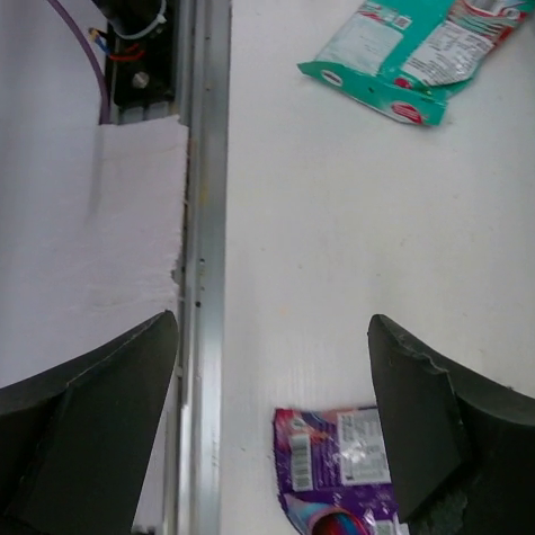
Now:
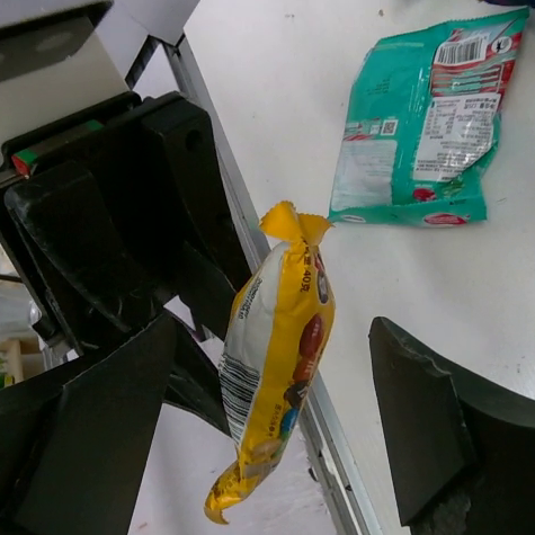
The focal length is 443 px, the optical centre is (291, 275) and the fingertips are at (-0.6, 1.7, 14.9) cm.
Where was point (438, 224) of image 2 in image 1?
[398, 115]
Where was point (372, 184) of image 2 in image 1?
[364, 56]
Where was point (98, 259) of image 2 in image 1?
out of view
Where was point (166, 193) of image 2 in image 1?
out of view
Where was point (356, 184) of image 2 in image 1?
[350, 50]
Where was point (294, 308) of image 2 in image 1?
out of view
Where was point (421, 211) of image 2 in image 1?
[394, 95]
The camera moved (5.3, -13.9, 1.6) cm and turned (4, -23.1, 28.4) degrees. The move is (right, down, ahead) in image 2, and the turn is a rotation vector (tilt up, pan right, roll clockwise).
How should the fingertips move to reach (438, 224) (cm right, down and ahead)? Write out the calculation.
In image 1: (398, 115)
Lens distortion: small
With the camera's turn undone = (398, 115) rotated by (-4, 23.1, -28.4) degrees = (502, 44)
Parallax in y = 44 - 224 = -180 px
Pixels from centre = 44 - 275 = -231 px
Depth = (focal length * move down - pixels from centre * move ahead) / parallax = (443 * (-13.9) - (-231) * 1.6) / (-180) = (-6157.7 - (-369.6)) / (-180) = -5788.1 / (-180) = 32.2 cm
Right of the camera = (x - centre x) * depth / focal length = (438 - 291) * 32.2 / 443 = 10.7 cm
Down from the camera = (y - centre y) * depth / focal length = (224 - 275) * 32.2 / 443 = -3.7 cm
Offset = (right, down, depth) - fingertips = (10.7, -3.7, 32.2) - (-0.6, 1.7, 14.9) = (11.3, -5.4, 17.3) cm
Is that point where the fingertips would close? no
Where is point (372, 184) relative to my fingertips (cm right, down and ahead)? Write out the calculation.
In image 1: (364, 56)
Lens distortion: small
With the camera's turn undone = (364, 56) rotated by (-4, 23.1, -28.4) degrees = (434, 18)
Parallax in y = 18 - 184 = -166 px
Pixels from centre = 18 - 275 = -257 px
Depth = (focal length * move down - pixels from centre * move ahead) / parallax = (443 * (-13.9) - (-257) * 1.6) / (-166) = (-6157.7 - (-411.2)) / (-166) = -5746.5 / (-166) = 34.6 cm
Right of the camera = (x - centre x) * depth / focal length = (372 - 291) * 34.6 / 443 = 6.3 cm
Down from the camera = (y - centre y) * depth / focal length = (184 - 275) * 34.6 / 443 = -7.1 cm
Offset = (right, down, depth) - fingertips = (6.3, -7.1, 34.6) - (-0.6, 1.7, 14.9) = (6.9, -8.8, 19.7) cm
Is that point where the fingertips would close? no
